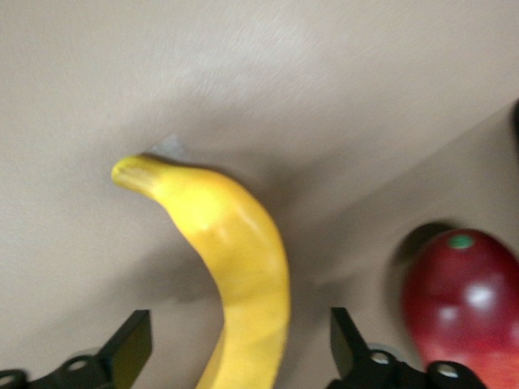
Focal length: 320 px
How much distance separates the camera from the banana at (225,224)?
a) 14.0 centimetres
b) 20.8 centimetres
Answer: a
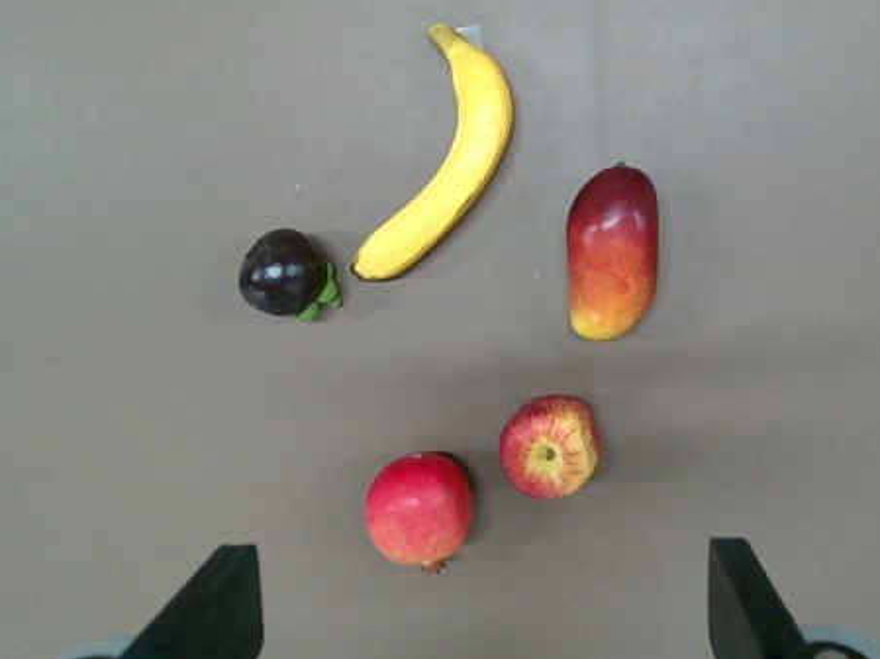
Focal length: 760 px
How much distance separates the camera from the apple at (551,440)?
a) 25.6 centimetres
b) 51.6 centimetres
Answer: b
